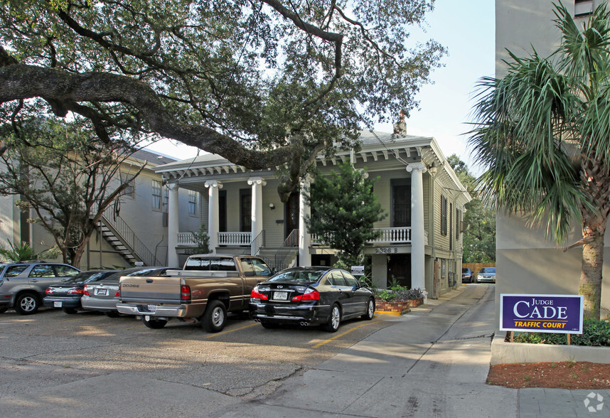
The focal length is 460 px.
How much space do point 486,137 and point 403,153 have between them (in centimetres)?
1203

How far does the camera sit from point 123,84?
962 centimetres

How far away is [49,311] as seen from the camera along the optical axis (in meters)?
14.5

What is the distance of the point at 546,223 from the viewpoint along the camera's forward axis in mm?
8688

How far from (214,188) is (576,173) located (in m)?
18.2

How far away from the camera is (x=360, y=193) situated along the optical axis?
635 inches

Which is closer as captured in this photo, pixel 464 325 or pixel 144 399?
pixel 144 399

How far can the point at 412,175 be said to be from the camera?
19.5 metres

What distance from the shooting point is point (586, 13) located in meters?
8.70

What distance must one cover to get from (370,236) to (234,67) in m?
7.26

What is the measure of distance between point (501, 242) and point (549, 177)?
1.77m

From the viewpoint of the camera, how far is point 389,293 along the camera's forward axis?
49.1 ft

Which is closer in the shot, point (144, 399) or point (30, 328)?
point (144, 399)

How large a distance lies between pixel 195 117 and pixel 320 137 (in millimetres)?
4247

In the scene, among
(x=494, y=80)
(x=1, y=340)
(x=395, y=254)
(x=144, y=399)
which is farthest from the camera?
(x=395, y=254)

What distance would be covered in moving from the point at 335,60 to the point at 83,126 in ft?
30.6

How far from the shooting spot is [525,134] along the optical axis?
23.6 ft

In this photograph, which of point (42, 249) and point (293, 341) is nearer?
point (293, 341)

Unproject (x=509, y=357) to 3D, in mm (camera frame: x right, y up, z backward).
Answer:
(3151, -2285, -7133)

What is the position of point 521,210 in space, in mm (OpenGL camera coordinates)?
(3981, -33, -8508)

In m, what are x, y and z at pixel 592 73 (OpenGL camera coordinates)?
(4.42, 2.08, -7.11)

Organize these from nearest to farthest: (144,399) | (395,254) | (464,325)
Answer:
1. (144,399)
2. (464,325)
3. (395,254)

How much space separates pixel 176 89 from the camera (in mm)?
14719
